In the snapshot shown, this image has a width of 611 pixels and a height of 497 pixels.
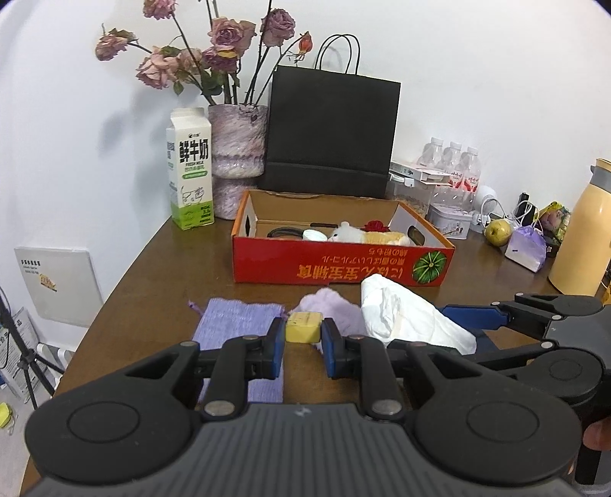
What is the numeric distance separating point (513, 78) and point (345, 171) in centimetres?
63.5

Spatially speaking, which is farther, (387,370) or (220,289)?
(220,289)

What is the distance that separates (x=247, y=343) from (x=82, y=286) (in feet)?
3.14

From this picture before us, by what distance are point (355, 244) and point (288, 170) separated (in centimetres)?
25.3

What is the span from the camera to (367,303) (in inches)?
8.12

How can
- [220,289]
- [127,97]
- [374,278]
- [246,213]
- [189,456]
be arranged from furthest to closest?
[127,97] > [246,213] > [220,289] > [374,278] > [189,456]

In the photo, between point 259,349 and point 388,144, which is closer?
point 259,349

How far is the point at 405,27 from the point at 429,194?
0.42 meters

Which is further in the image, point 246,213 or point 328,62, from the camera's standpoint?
point 328,62

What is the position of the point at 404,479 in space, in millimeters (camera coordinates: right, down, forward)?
(18, 40, 37)

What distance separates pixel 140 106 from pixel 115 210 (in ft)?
0.94

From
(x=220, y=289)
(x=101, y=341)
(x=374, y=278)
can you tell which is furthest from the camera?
(x=220, y=289)

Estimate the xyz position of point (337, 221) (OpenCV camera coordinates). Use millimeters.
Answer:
(70, -70, 589)

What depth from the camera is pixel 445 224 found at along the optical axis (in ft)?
1.96

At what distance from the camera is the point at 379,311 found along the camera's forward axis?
0.656 ft

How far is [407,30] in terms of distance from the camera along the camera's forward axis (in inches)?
19.50

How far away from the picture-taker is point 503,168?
0.68 m

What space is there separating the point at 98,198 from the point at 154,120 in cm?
27.5

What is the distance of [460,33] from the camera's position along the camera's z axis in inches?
19.21

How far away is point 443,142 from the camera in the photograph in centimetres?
60.7

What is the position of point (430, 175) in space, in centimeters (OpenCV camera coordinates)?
(26.7, -16.6, 54.3)

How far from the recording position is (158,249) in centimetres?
44.2

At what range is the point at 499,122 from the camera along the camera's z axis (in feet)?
2.00
